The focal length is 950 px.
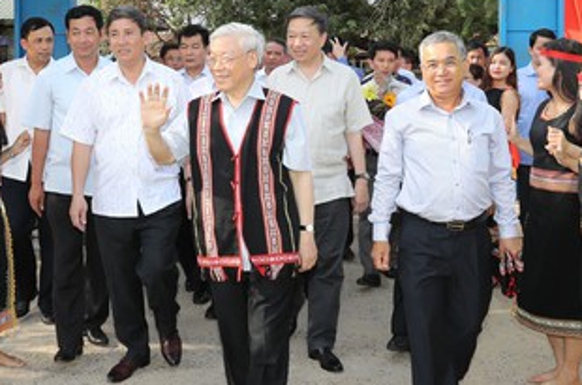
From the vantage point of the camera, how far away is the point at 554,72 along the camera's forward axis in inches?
195

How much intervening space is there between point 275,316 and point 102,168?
161 cm

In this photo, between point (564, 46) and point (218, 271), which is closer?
point (218, 271)

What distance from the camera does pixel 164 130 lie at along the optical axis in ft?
15.0

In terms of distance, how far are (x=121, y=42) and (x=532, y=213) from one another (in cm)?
236

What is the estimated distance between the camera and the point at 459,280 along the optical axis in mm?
4374

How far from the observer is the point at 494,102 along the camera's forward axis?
23.4 ft

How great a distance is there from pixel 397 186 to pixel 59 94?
7.59 ft

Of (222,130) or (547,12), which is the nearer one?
(222,130)

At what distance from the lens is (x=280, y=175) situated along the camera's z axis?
13.3 feet

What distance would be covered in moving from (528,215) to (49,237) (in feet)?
10.2

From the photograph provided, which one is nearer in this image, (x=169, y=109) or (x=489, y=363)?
(x=169, y=109)

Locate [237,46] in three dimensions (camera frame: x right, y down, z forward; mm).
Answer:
(-226, -617, 3974)

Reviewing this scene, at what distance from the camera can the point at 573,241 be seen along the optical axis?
4.84 metres

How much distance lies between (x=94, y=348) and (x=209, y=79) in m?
1.87

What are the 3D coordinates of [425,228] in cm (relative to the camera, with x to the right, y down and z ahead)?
(61, 16, 435)

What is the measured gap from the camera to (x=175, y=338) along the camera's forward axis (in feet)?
18.2

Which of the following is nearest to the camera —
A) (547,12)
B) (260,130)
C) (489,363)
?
(260,130)

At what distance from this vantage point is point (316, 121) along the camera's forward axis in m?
5.70

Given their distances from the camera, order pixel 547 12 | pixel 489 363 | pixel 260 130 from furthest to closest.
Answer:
pixel 547 12, pixel 489 363, pixel 260 130

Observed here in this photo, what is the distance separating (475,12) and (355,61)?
612cm

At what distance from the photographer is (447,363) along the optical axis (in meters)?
4.34

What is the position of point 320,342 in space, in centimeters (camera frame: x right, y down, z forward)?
(17, 87, 558)
